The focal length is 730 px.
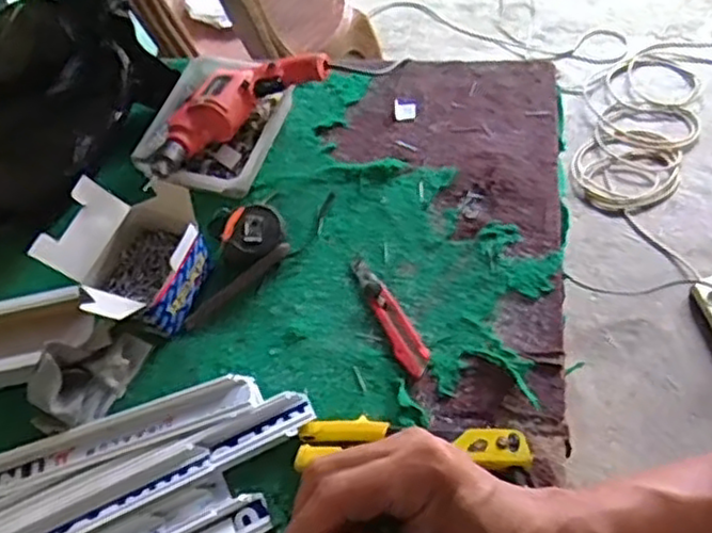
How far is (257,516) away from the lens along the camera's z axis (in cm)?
75.7

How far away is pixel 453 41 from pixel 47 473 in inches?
69.16

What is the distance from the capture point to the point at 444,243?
3.032 feet

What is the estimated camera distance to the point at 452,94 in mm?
1071

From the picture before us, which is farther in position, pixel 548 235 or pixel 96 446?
pixel 548 235

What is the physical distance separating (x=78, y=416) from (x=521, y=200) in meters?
0.589

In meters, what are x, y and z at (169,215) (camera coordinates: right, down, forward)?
(-0.221, -0.059, 0.892)

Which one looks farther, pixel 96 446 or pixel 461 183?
pixel 461 183

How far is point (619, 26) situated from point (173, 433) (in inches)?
74.62

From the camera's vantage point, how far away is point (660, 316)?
5.070ft

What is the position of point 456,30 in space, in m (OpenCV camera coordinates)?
(0.298, -0.687, 2.181)

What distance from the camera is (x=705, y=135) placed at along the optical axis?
1.828 meters

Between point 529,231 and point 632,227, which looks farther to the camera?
point 632,227

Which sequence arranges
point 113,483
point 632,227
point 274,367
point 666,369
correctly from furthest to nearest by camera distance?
point 632,227
point 666,369
point 274,367
point 113,483

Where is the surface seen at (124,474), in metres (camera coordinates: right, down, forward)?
(-0.242, 0.220, 0.768)

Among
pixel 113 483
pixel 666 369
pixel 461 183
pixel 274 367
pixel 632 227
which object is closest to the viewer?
pixel 113 483

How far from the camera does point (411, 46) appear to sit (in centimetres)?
217.5

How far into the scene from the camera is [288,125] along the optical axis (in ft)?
3.506

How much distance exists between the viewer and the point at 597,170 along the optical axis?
1.800m

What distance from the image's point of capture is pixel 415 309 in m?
0.877

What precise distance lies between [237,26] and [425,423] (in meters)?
0.781

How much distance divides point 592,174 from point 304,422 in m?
1.258

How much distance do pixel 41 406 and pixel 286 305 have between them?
0.961ft
